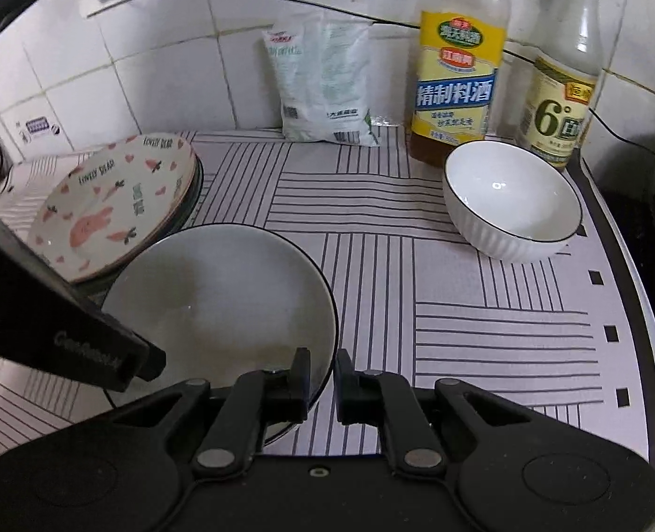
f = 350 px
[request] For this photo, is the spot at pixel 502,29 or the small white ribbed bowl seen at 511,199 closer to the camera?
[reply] the spot at pixel 502,29
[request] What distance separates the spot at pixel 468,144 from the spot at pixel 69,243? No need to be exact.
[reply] roughly 38 cm
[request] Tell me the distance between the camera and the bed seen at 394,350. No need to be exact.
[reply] bed not visible
